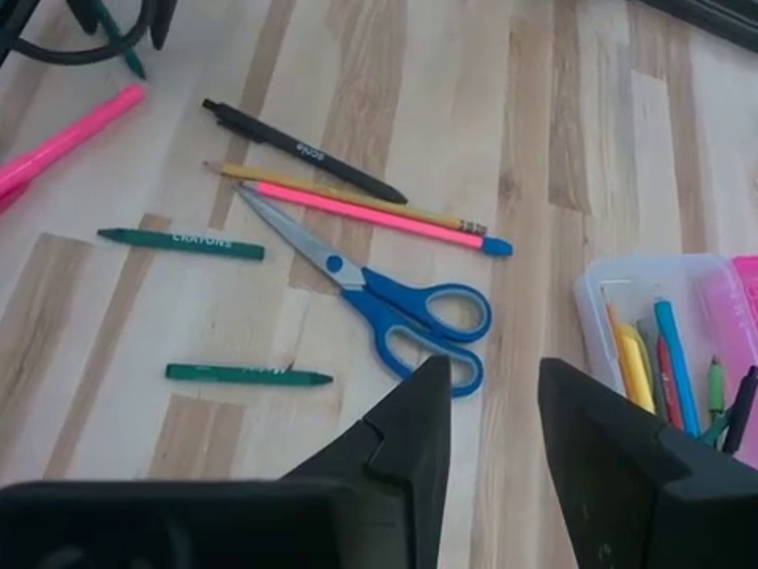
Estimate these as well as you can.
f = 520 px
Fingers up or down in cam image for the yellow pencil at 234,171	Up
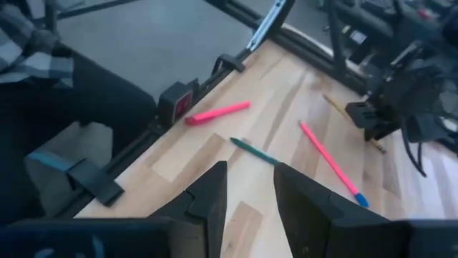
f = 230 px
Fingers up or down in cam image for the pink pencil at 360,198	Down
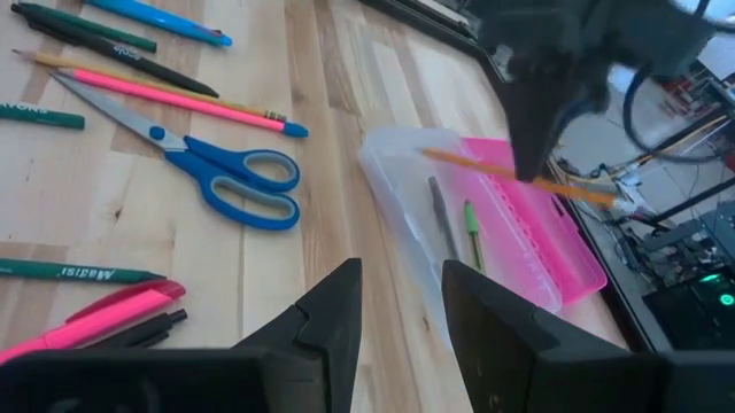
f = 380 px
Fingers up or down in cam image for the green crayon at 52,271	Down
